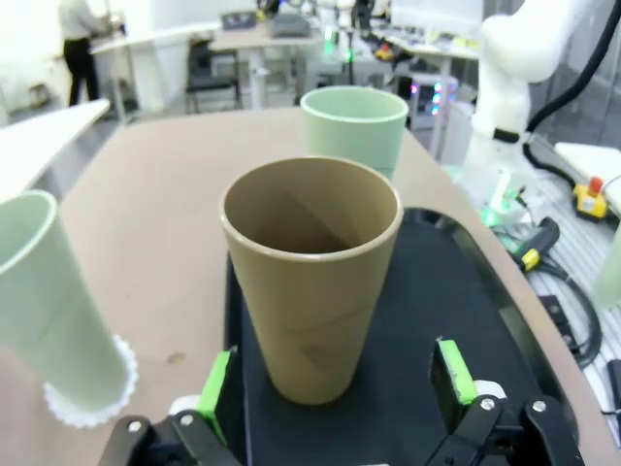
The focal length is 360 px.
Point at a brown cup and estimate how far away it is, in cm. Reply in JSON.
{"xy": [310, 282], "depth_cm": 13.9}
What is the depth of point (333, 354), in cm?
18.7
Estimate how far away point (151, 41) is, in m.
2.731
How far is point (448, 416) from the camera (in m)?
0.104
